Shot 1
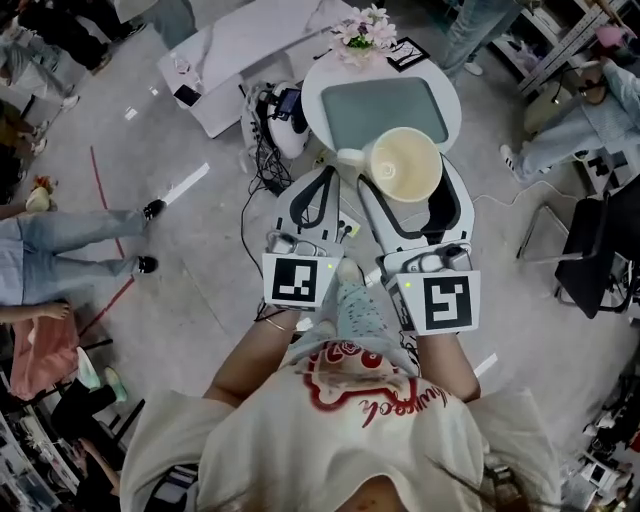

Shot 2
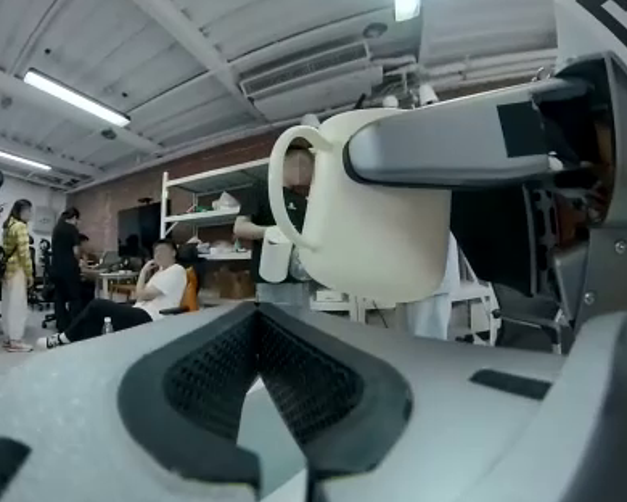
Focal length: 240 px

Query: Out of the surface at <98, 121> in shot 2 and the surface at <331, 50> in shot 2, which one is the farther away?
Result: The surface at <98, 121> in shot 2
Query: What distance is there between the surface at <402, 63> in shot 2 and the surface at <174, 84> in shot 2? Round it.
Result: Approximately 2.7m
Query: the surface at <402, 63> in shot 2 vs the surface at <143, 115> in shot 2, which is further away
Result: The surface at <143, 115> in shot 2
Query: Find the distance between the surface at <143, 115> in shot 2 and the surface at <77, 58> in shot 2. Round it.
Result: Approximately 1.3m
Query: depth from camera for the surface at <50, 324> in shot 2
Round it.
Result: Approximately 2.4m
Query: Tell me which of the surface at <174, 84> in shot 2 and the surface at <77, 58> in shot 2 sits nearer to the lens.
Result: The surface at <77, 58> in shot 2
